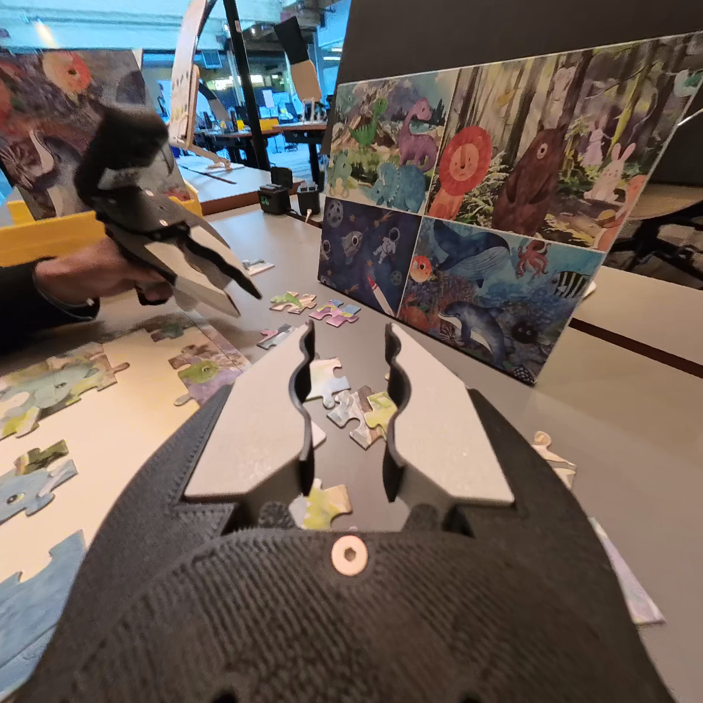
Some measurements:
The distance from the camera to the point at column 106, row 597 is 4.8 cm.
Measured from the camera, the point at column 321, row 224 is 64.8 cm away.
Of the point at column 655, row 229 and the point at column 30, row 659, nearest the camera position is the point at column 30, row 659.
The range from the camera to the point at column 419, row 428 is 7.8 cm.
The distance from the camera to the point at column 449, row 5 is 25.9 cm.
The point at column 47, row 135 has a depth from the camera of 42.4 cm.
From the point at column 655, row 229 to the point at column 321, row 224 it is 195.5 cm.
